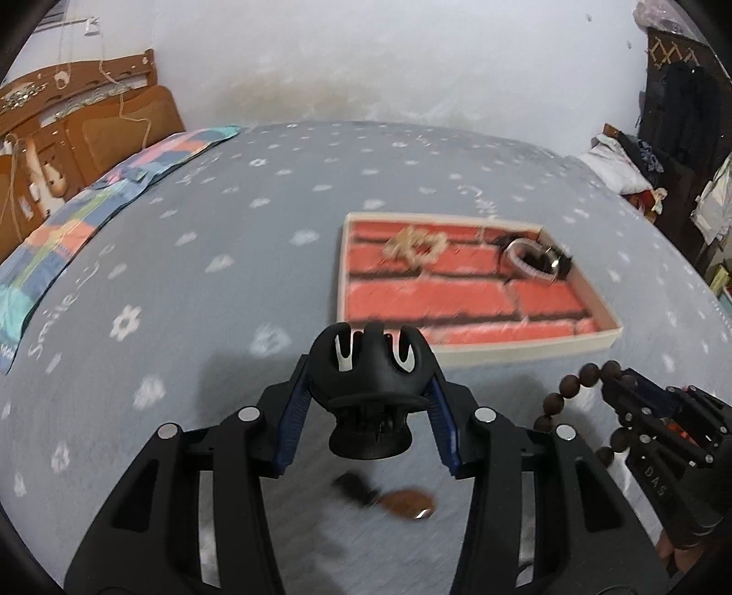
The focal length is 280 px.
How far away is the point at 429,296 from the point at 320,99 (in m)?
1.295

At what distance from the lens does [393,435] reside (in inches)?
3.57

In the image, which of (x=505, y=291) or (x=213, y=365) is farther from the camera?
(x=505, y=291)

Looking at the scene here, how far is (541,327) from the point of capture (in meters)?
0.280

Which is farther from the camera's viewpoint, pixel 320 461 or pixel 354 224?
pixel 354 224

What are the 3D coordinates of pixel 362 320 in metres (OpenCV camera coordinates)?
(-0.004, 0.029, 0.286)

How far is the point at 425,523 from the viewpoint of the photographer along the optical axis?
0.141m

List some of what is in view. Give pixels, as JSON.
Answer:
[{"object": "patchwork cloth", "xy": [91, 207]}]

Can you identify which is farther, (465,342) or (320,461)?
(465,342)

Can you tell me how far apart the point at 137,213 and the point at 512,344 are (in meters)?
0.751

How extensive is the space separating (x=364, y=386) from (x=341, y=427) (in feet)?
0.069

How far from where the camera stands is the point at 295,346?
10.20 inches

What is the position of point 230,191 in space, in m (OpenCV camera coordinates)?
(-0.298, -0.221, 0.544)

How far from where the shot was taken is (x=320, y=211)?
46.9 cm

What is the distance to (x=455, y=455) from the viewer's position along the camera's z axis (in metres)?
0.062

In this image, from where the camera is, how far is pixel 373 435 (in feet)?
0.289

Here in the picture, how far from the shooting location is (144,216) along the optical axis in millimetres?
468

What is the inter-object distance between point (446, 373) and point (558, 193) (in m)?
0.742
